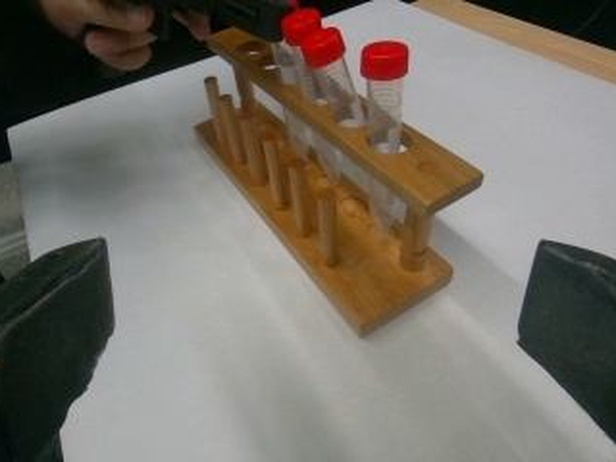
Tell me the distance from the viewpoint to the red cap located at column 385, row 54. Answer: 181 mm
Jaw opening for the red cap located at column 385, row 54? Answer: 19 mm
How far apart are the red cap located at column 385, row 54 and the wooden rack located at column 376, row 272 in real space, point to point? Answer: 120 mm
